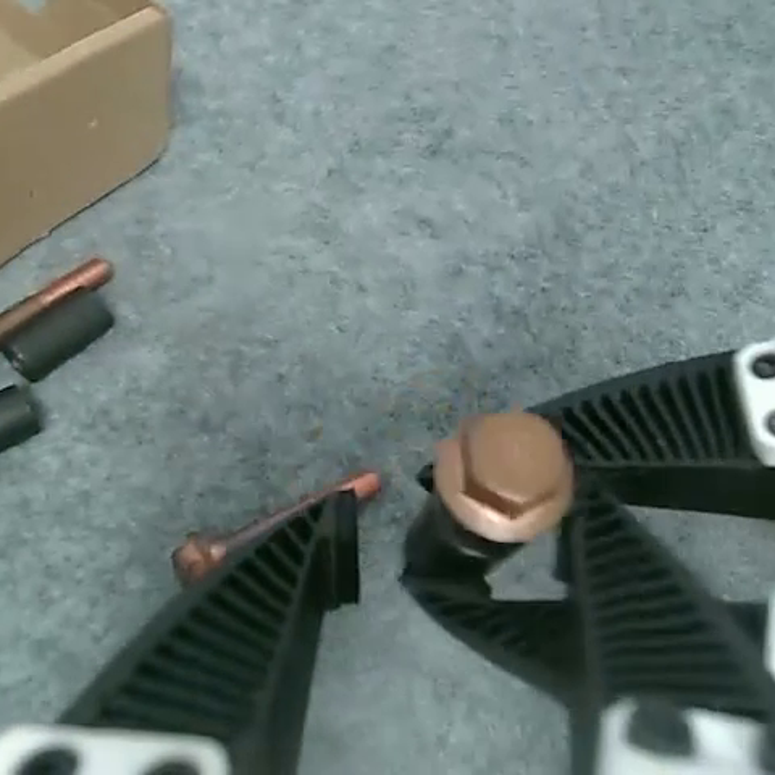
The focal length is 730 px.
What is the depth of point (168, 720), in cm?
8.1
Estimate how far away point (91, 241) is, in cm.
27.8
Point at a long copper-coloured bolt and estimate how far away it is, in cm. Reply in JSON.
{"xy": [201, 552], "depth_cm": 22.5}
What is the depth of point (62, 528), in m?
0.23
